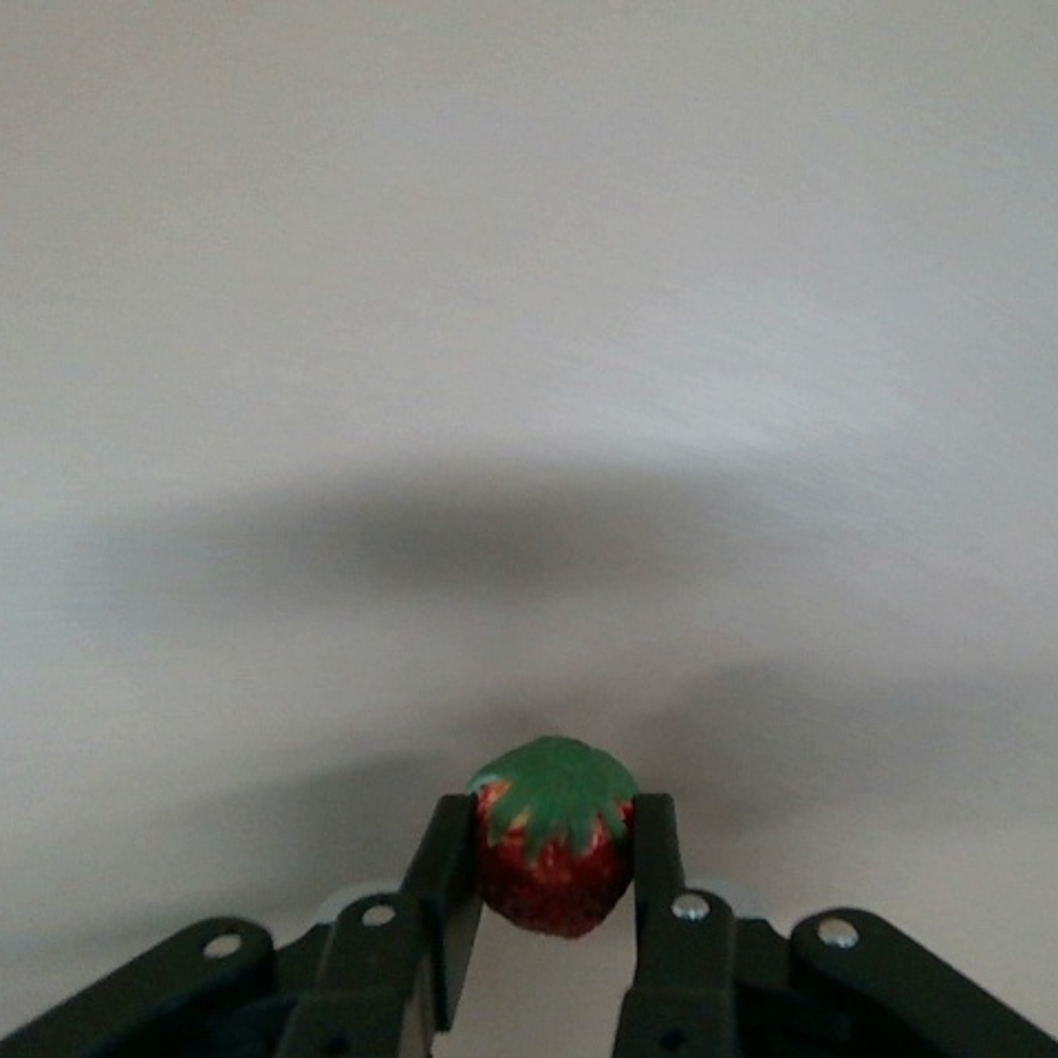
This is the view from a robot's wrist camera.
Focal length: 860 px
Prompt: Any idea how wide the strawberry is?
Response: 0.025 meters

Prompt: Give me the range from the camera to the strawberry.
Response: 0.138 meters

